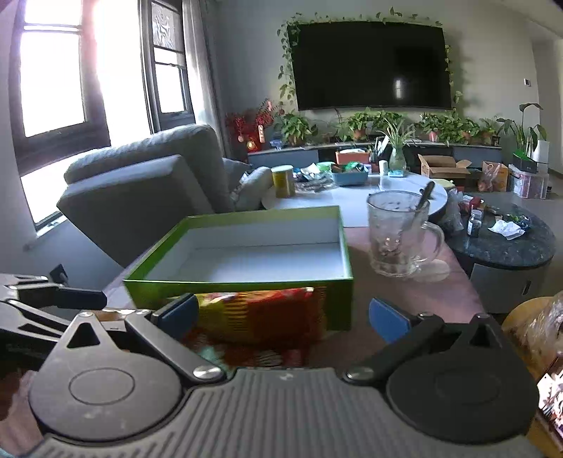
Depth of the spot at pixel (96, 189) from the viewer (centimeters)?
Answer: 57.9 cm.
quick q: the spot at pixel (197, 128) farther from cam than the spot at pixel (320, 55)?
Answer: No.
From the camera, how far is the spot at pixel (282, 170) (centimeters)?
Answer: 98.5 cm.
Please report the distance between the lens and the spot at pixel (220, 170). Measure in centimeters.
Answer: 71.1 cm.
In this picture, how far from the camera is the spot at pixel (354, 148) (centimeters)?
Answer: 221.1 cm.
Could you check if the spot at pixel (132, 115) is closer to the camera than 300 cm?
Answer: Yes.
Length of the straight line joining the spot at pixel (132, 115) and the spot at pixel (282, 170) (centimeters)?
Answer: 130.9 cm.
